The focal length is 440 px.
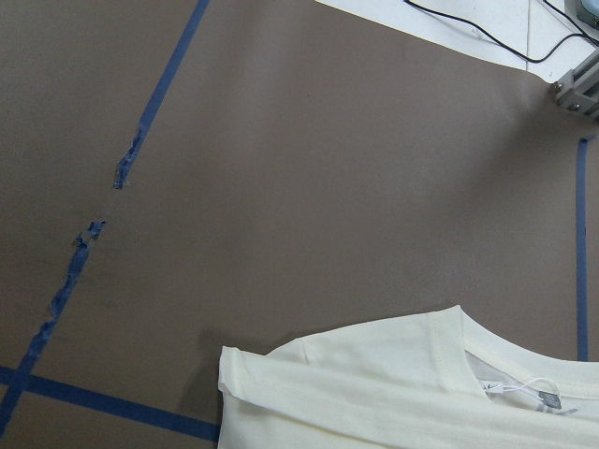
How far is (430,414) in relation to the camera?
31.1cm

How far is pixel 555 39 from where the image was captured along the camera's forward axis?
2.134 feet

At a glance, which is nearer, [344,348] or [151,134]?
[344,348]

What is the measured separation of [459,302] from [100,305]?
26.9cm

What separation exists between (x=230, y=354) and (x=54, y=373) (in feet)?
0.366

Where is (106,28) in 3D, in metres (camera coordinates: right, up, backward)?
(-0.169, 0.174, -0.379)

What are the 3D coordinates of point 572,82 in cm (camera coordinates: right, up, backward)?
(27.1, 14.4, -43.1)

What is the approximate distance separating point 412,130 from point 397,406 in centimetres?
23.9

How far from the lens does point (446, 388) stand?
32.0 centimetres

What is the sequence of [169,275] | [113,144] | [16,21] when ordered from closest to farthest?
[169,275] → [113,144] → [16,21]

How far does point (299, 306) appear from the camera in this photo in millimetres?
323

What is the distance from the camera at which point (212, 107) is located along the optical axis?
371 millimetres

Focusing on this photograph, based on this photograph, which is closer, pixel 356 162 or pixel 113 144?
pixel 113 144

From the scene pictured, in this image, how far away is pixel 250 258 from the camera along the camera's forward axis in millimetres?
329

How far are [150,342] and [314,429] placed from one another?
12.6cm

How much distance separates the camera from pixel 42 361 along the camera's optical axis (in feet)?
0.914

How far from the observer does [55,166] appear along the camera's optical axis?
327 millimetres

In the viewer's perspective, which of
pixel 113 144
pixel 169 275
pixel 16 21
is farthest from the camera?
pixel 16 21

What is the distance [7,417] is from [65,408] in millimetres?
33

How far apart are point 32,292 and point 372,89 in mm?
326

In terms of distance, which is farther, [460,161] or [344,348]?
[460,161]

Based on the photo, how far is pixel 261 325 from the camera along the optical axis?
313 mm

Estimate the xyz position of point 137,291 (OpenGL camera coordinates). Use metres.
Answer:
(-0.114, -0.045, -0.305)
